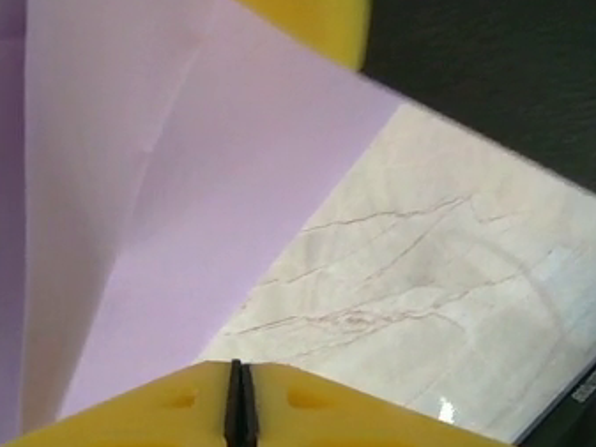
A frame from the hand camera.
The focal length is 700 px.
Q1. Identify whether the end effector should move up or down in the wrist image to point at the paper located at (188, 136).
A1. Up.

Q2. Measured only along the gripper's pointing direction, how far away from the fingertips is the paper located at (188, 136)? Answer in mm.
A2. 37 millimeters.

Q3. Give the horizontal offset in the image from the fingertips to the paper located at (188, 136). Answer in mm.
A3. Left by 9 millimeters.

